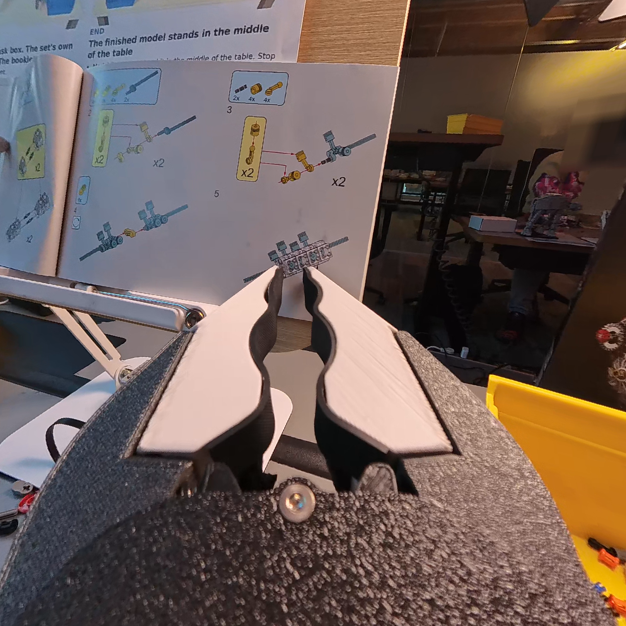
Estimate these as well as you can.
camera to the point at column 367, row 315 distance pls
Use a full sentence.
Seen from the camera, the point at column 367, row 315 lies at a depth of 10.5 cm.
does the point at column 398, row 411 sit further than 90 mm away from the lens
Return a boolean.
False
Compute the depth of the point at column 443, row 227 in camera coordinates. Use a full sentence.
The point at column 443, row 227 appears at a camera distance of 166.6 cm.
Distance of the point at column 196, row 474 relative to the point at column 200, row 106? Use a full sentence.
In the real scene, the point at column 200, row 106 and the point at column 196, row 474 are separated by 17.7 cm, point to point.
